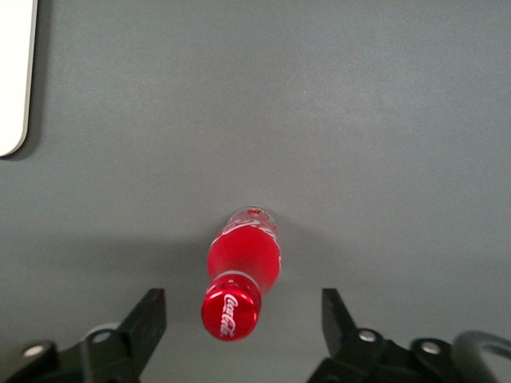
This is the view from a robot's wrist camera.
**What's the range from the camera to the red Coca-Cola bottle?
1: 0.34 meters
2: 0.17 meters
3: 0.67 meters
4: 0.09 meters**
2

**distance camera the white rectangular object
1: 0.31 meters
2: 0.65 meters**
1

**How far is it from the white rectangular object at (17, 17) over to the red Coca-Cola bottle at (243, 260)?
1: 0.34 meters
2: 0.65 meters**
1

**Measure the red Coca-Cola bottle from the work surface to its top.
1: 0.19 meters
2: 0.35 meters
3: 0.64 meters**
1

